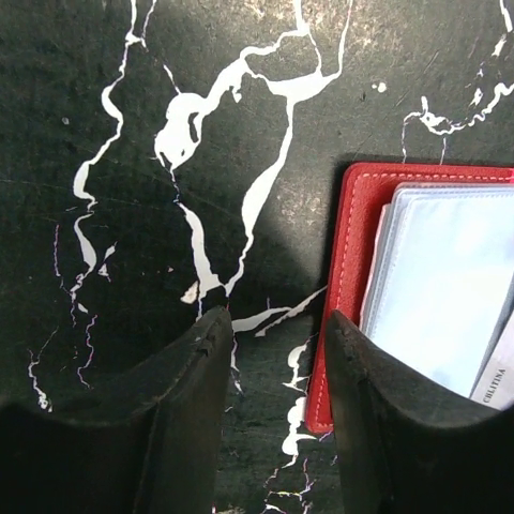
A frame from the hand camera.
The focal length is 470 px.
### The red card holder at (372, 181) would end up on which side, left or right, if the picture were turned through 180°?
left

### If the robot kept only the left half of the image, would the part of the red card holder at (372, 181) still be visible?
no

